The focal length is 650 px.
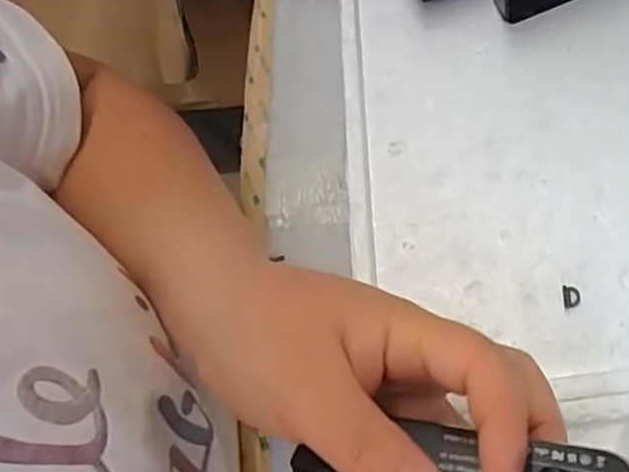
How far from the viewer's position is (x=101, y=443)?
0.768 ft

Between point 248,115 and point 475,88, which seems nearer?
point 475,88

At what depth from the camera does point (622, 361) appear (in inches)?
10.78

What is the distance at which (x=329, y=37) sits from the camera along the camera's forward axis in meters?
0.392

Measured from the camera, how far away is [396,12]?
1.232 ft

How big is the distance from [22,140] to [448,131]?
0.194 meters

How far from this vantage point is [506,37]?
352 mm

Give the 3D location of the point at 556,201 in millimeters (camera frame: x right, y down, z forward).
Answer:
(123, -18, 311)

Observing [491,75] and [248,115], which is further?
[248,115]

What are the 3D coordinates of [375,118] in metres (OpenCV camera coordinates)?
(0.036, -0.066, 0.361)

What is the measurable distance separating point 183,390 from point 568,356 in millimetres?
166

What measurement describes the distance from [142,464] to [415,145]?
0.643ft

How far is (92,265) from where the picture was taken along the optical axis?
27.0cm

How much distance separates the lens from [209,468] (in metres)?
0.285

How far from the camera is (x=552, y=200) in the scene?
312mm

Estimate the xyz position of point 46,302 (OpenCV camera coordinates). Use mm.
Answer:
(-87, 22, 242)

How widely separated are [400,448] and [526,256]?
15.3 cm

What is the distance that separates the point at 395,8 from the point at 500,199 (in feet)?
0.449

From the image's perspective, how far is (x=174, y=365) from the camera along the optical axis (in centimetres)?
27.4

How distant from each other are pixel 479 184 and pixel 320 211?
0.090m
